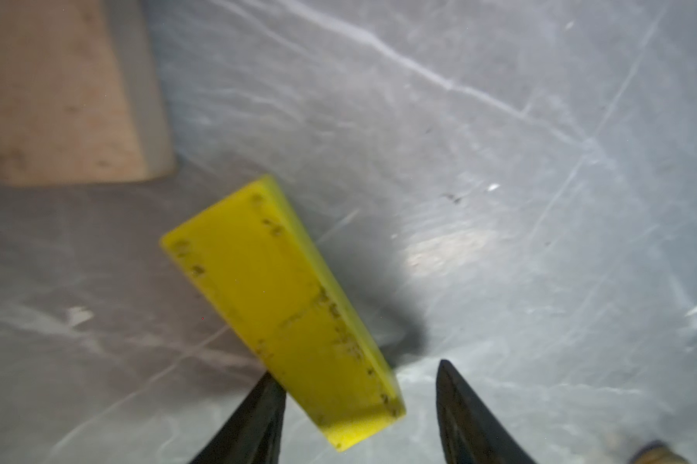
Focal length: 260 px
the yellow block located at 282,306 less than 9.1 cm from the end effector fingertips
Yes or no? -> yes
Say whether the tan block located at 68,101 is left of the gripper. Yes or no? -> yes
